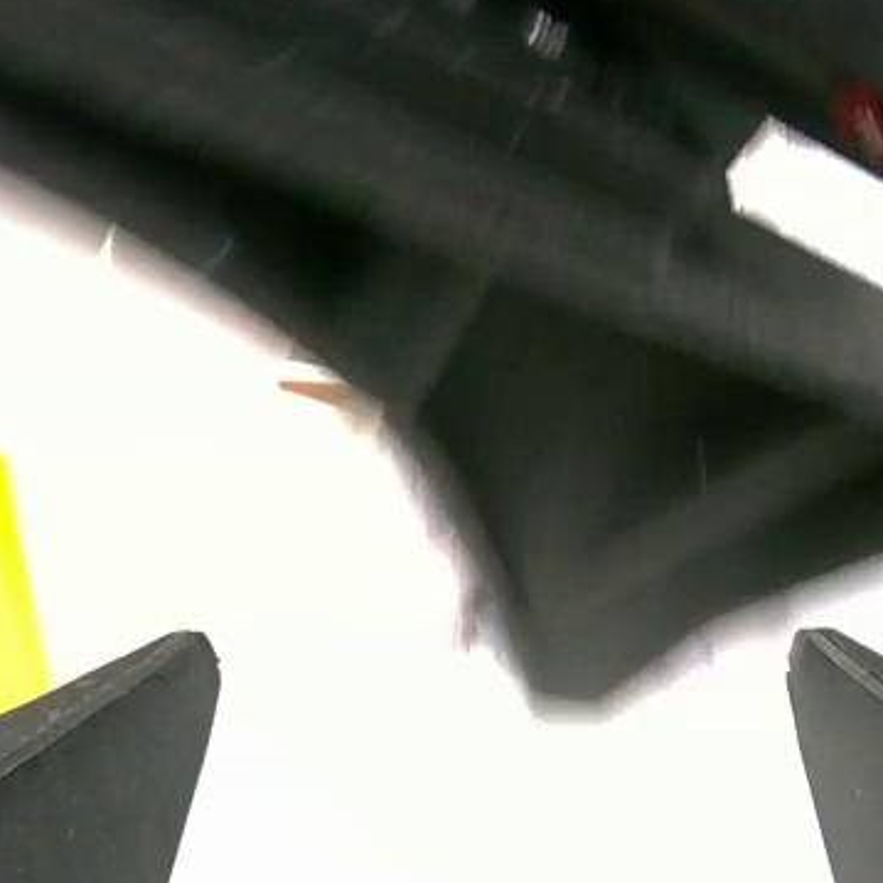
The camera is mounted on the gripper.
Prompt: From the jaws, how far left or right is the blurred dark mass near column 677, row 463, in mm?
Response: right: 20 mm

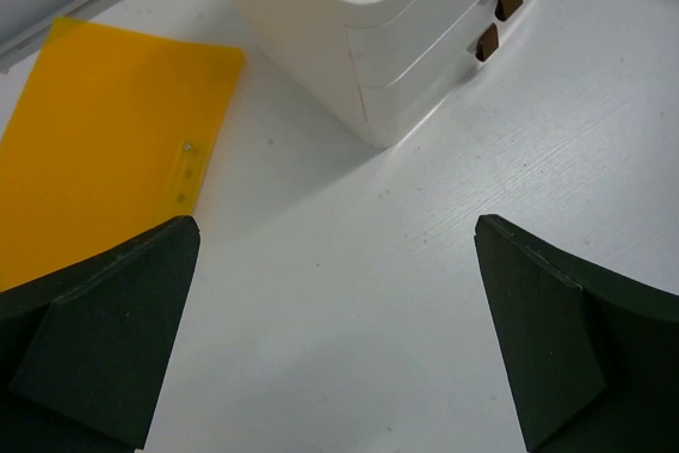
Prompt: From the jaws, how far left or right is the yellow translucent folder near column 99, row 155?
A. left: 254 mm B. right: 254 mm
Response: A. left: 254 mm

